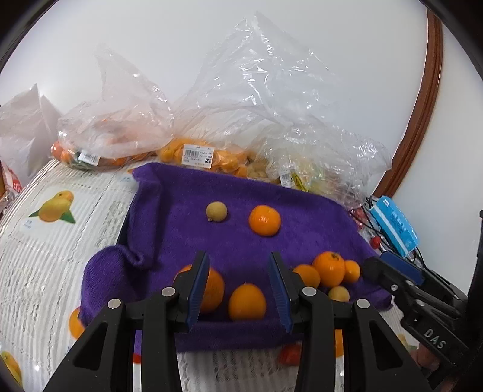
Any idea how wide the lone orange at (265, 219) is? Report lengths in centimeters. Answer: 4.3 centimeters.
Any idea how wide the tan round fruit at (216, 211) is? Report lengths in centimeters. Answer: 2.7 centimeters.
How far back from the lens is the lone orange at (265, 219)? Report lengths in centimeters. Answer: 22.5 centimeters.
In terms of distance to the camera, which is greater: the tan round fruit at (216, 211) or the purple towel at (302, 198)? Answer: The purple towel.
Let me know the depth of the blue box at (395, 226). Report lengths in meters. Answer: 0.316 meters.
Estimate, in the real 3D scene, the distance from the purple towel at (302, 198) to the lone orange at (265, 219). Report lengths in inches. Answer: 4.6 inches.
